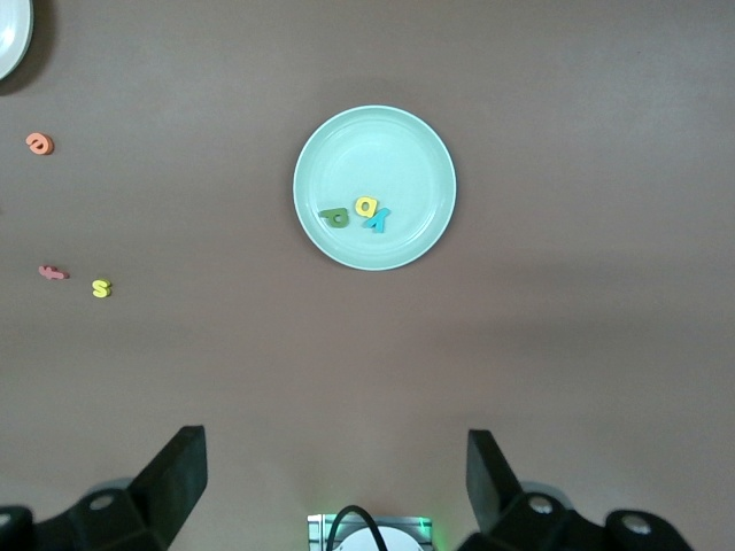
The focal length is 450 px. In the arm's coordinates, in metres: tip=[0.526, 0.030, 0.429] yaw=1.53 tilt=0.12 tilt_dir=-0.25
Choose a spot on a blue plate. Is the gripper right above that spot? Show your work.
Blue plate: at (376, 152)
Going straight down, the gripper lands at: (366, 246)
Offset right in the picture ≈ 0.012 m
Offset up in the picture ≈ 0.118 m
Picture right, in the arm's axes = (cos(yaw), sin(yaw)) = (cos(1.53), sin(1.53)) = (0.041, 0.999)
Picture up, in the arm's axes = (-sin(yaw), cos(yaw)) = (-0.999, 0.041)
Move = offset right × picture right + offset up × picture up = 0.012 × (0.041, 0.999) + 0.118 × (-0.999, 0.041) = (-0.117, 0.017) m
Target = tip + move = (0.526, 0.030) + (-0.117, 0.017) = (0.409, 0.047) m
Length of the move = √((-0.117)² + 0.017²) = 0.118 m
Lined up (within 0.02 m)? 0.118 ≥ 0.02, so no
